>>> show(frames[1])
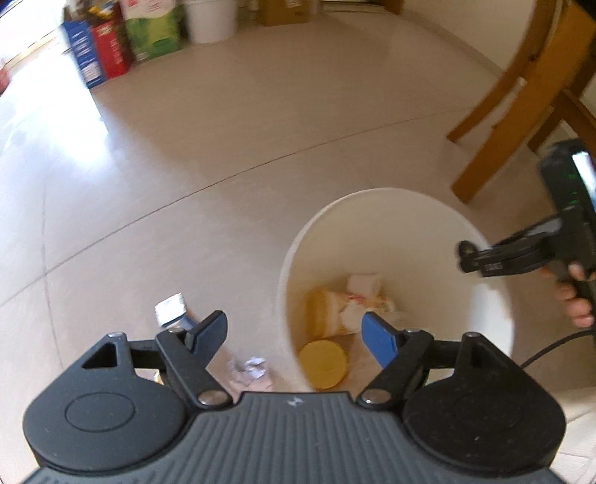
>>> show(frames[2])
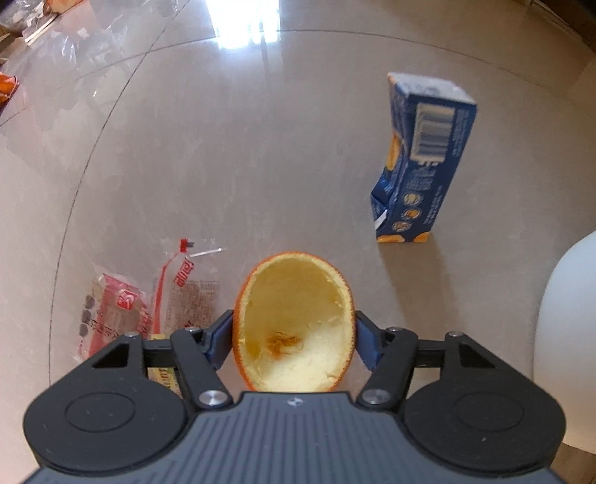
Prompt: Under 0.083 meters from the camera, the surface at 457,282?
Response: No.

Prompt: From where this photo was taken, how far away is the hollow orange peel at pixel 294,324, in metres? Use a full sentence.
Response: The camera depth at the hollow orange peel at pixel 294,324 is 0.137 meters.

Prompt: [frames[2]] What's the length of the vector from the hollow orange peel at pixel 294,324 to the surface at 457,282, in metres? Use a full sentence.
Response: As the crow flies, the hollow orange peel at pixel 294,324 to the surface at 457,282 is 0.155 meters.

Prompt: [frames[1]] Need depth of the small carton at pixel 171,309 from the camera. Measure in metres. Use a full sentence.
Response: The small carton at pixel 171,309 lies at roughly 0.379 meters from the camera.

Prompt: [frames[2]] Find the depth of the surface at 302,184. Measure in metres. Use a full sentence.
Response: The distance from the camera to the surface at 302,184 is 0.234 meters.

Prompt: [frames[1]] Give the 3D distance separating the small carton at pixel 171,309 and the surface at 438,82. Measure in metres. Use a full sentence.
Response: Going straight from the small carton at pixel 171,309 to the surface at 438,82 covers 1.334 meters.

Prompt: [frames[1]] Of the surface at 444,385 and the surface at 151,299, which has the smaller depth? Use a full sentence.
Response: Between the surface at 444,385 and the surface at 151,299, the one that comes first in depth is the surface at 444,385.

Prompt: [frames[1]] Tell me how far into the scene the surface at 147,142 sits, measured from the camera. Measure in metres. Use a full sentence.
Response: The camera sees the surface at 147,142 at a depth of 0.649 meters.

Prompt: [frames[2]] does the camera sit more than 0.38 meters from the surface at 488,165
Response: No.

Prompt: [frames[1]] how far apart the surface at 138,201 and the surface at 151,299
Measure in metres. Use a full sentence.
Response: The distance of the surface at 138,201 from the surface at 151,299 is about 0.246 meters.

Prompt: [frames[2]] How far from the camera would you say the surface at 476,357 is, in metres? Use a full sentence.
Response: The distance between the lens and the surface at 476,357 is 0.077 meters.

